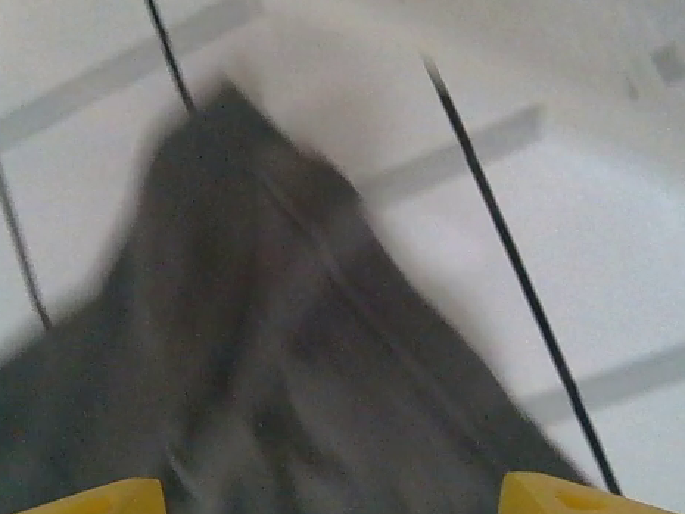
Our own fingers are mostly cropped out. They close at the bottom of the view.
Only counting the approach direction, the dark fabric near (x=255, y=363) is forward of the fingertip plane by 5.2 inches.
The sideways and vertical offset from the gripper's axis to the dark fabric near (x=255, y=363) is 1.1 inches left and 2.3 inches down.
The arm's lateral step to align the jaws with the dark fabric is 1.1 inches left.
